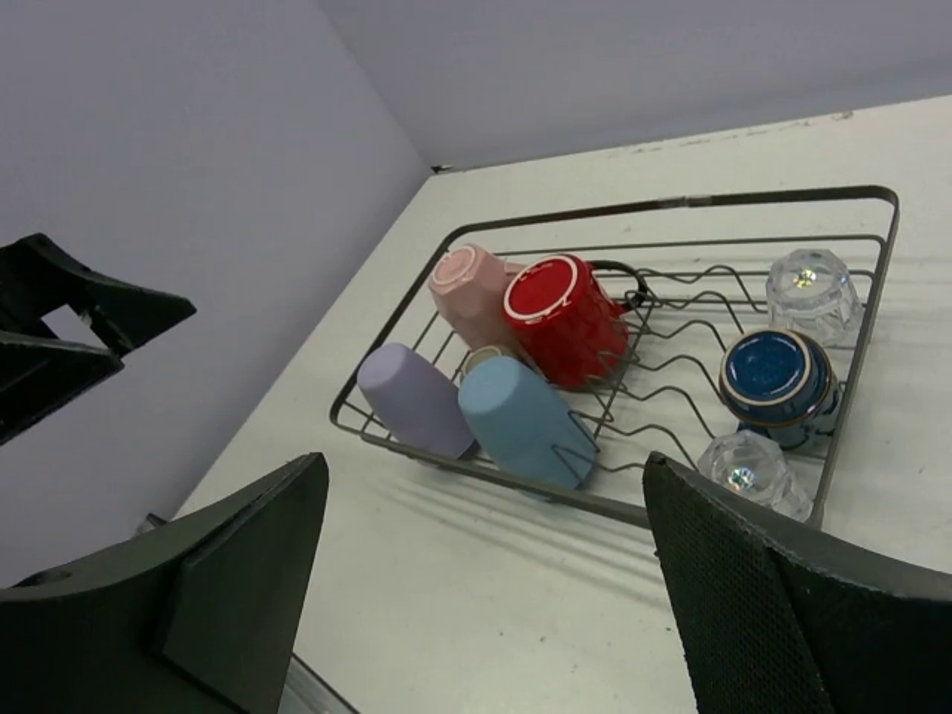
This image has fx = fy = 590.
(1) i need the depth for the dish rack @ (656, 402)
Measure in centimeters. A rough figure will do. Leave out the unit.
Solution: 49
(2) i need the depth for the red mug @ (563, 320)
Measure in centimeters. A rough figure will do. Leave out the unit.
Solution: 46
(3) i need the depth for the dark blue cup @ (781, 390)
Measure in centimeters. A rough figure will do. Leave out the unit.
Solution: 33
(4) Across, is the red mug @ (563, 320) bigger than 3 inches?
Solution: Yes
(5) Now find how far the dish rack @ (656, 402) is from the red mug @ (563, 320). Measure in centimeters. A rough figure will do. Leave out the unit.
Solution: 11
